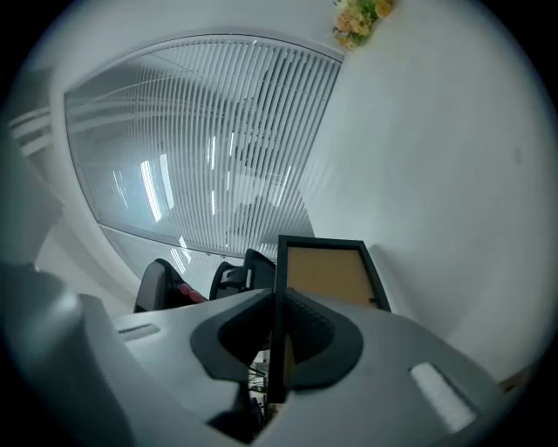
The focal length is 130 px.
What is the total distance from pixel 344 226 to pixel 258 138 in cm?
44.6

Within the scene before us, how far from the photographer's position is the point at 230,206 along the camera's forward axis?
0.641m

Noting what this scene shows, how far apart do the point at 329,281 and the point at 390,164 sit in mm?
167

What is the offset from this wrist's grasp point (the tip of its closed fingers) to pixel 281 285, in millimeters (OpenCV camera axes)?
(9, 4, 7)

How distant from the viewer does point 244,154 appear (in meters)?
0.489

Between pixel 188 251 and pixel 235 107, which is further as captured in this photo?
pixel 188 251

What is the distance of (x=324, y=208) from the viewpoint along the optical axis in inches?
11.94

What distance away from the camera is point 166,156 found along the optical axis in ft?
1.500

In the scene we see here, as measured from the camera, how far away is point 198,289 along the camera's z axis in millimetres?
1305

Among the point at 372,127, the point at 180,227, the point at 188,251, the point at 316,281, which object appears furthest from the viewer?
the point at 188,251

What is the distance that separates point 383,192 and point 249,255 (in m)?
0.669

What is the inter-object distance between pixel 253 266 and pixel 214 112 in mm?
700

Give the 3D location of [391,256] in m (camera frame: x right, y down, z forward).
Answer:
(0.128, 0.039, 0.121)

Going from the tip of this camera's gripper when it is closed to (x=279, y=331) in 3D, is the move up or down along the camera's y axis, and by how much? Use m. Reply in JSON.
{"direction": "down", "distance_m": 0.040}

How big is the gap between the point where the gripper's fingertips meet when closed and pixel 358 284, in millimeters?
89

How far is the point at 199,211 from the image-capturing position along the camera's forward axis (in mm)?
651

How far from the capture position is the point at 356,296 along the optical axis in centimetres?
10.9

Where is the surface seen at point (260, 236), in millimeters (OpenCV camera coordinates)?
(-112, 82, 773)

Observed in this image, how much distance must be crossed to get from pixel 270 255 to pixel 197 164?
69.3 centimetres

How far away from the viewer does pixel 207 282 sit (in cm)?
117.3

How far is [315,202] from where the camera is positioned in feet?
1.183

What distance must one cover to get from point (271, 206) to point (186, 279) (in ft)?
4.209

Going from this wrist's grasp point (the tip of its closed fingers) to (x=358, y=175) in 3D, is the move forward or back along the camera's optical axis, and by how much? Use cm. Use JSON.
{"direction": "forward", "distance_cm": 9.1}

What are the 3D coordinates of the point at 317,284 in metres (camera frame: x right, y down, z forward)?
(0.037, 0.059, 0.116)

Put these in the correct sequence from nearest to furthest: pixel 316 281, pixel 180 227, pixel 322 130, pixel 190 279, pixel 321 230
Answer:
pixel 316 281 → pixel 321 230 → pixel 322 130 → pixel 180 227 → pixel 190 279

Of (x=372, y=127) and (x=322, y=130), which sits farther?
(x=322, y=130)

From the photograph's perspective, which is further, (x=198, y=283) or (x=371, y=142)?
(x=198, y=283)
